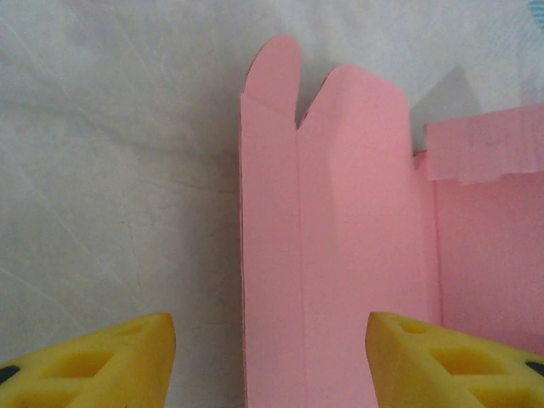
How much distance separates the camera from the spot at pixel (127, 274) (centimeters)? Leave out the unit.

12.2

Which sits further from the lens, the spot at pixel (62, 103) or the spot at pixel (317, 113)?

spot at pixel (317, 113)

Of the spot at pixel (262, 149) and the spot at pixel (141, 322), which is a longer way from the camera?

spot at pixel (262, 149)

Judging by depth only, is the spot at pixel (138, 134) nearer to the viewer than the spot at pixel (410, 342)? (yes/no)

No.

